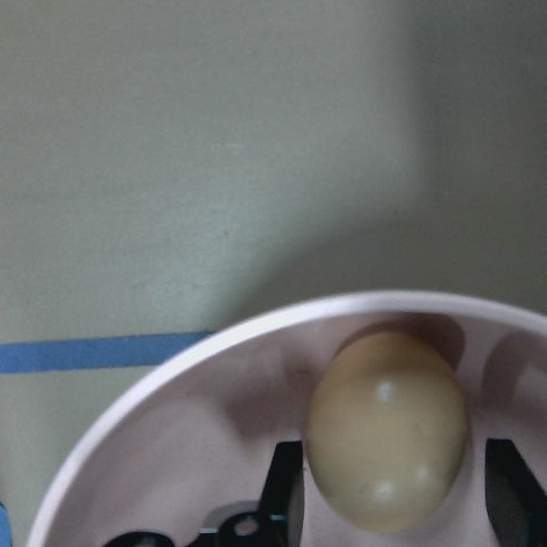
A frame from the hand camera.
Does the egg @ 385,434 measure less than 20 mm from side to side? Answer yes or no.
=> no
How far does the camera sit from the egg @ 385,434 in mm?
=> Approximately 138 mm.
